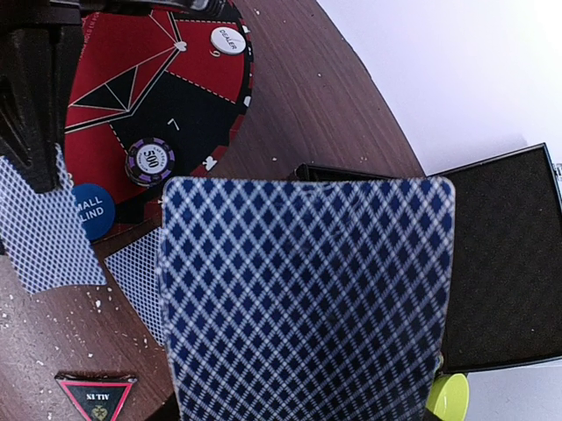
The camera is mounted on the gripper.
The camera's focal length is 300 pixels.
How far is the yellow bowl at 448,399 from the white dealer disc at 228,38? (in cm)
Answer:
About 61.6 centimeters.
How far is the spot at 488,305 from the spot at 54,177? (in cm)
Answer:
About 47.5 centimeters.
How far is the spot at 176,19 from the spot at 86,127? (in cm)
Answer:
About 18.6 centimeters.
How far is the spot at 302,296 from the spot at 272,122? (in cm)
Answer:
About 30.7 centimeters.
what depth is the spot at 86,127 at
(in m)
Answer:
About 0.224 meters.
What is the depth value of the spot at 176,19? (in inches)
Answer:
About 11.9 inches.
